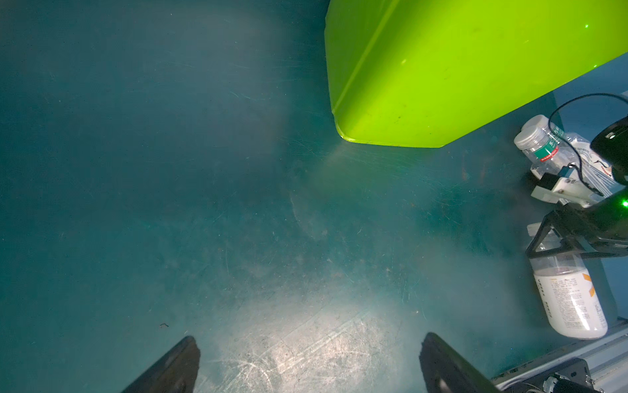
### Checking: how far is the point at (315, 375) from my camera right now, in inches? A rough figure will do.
11in

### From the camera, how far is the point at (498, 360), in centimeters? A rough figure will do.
37cm

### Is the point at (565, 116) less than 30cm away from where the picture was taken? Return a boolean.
False

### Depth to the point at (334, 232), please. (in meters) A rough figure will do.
0.33m

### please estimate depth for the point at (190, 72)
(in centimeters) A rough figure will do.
32cm

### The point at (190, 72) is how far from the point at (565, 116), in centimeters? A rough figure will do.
79cm

